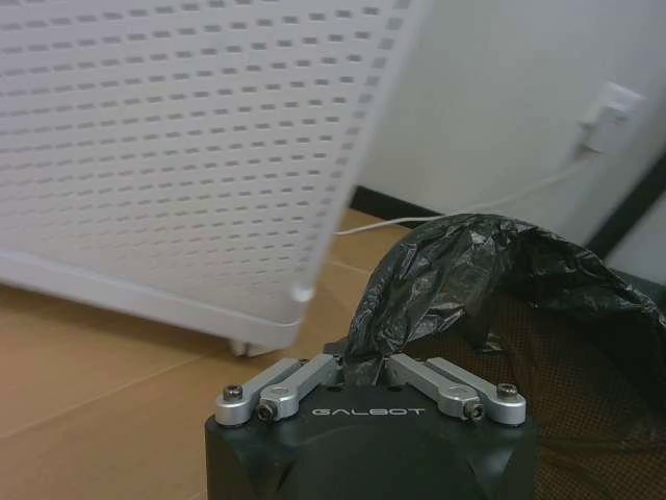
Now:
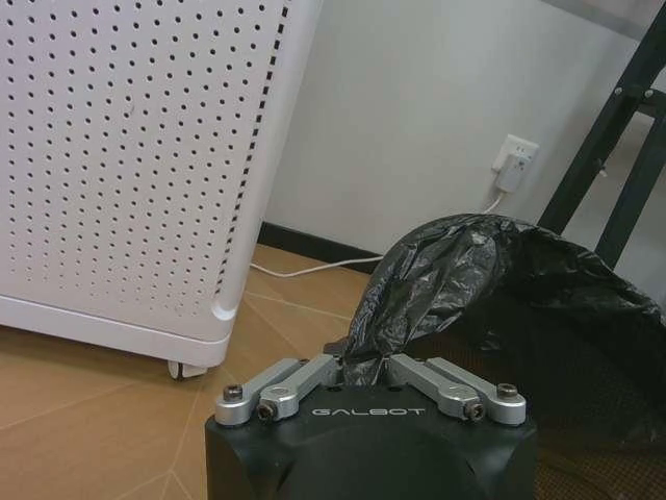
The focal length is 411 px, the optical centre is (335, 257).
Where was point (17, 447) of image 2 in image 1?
[83, 432]
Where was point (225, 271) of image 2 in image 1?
[306, 249]
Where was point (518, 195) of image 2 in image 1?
[607, 155]
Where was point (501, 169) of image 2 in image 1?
[592, 124]
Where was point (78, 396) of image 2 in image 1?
[140, 374]
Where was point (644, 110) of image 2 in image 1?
out of view
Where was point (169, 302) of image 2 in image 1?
[240, 281]
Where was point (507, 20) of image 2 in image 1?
out of view
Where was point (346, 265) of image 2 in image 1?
[404, 222]
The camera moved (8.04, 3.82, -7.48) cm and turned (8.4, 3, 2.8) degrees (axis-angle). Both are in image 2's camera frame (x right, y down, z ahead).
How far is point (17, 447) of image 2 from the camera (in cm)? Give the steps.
In image 1: (83, 432)
Lens distortion: small
Without the rotation = (83, 432) rotated by (-8.4, -3, -2.8) degrees = (41, 531)
Parallax in y = 531 - 447 = 84 px
Pixels from centre = 531 - 257 = 274 px
Depth = (focal length * move down - pixels from centre * move ahead) / parallax = (411 * 3.82 - 274 * (-7.48)) / 84 = (1570.02 - (-2049.52)) / 84 = 3619.54 / 84 = 43.1 cm
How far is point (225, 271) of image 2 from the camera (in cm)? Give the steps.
In image 1: (306, 249)
Lens distortion: small
Without the rotation = (306, 249) rotated by (-8.4, -3, -2.8) degrees = (285, 312)
Parallax in x = 285 - 225 = 60 px
Pixels from centre = 285 - 335 = -50 px
Depth = (focal length * move right - pixels from centre * move ahead) / parallax = (411 * 8.04 - (-50) * (-7.48)) / 60 = (3304.44 - 374) / 60 = 2930.44 / 60 = 48.8 cm
